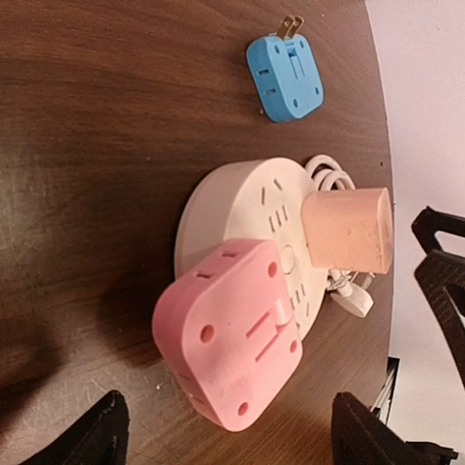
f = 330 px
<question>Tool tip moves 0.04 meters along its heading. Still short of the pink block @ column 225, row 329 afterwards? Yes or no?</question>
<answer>No.</answer>
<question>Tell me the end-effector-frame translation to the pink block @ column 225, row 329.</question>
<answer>Left 0.002 meters; up 0.020 meters; forward 0.017 meters.</answer>
